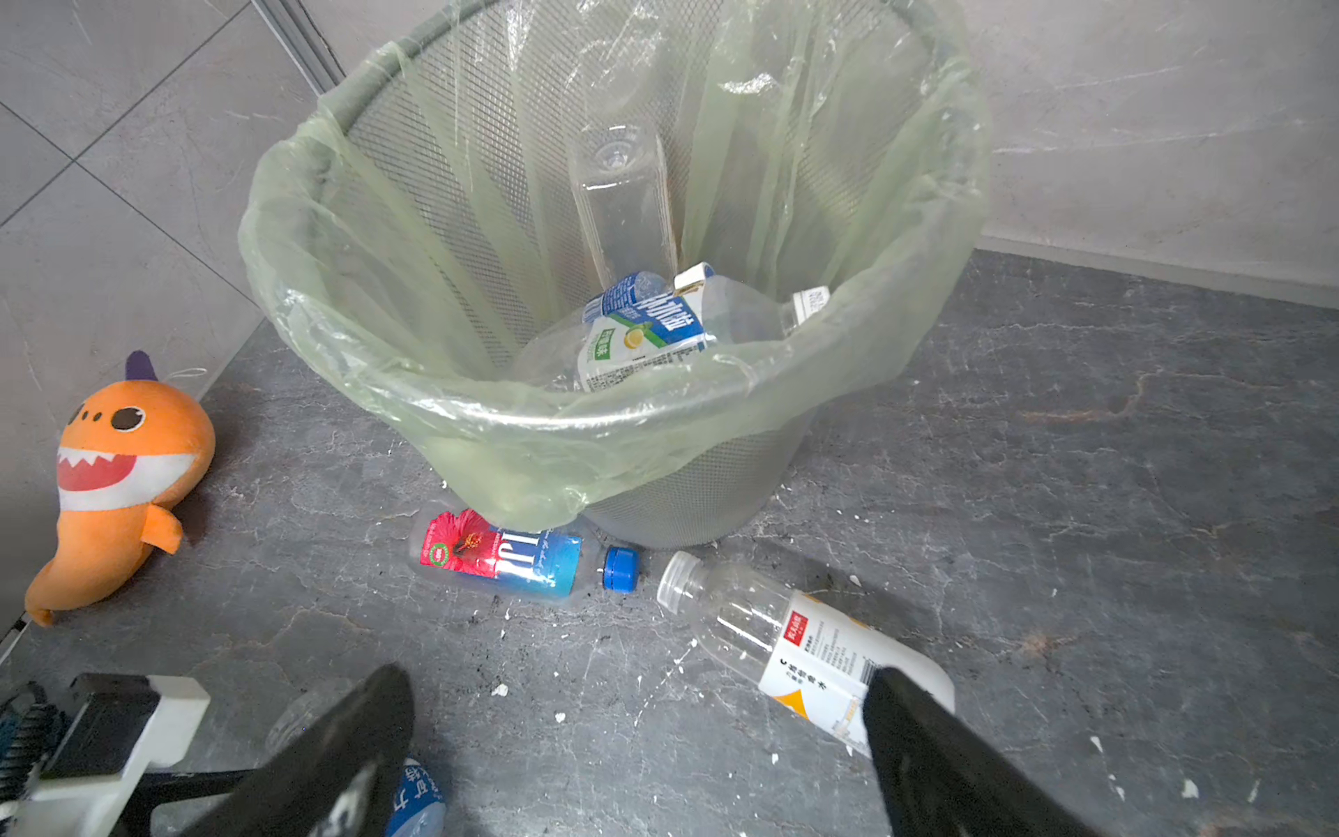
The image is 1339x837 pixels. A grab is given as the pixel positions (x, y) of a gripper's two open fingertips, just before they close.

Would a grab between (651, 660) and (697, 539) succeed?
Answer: No

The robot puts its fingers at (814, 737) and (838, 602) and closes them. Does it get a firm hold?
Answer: Yes

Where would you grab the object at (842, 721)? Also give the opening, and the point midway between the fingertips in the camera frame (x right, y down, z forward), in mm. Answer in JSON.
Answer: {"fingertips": [[761, 712], [808, 580]], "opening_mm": 86, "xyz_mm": [95, 143, 319]}

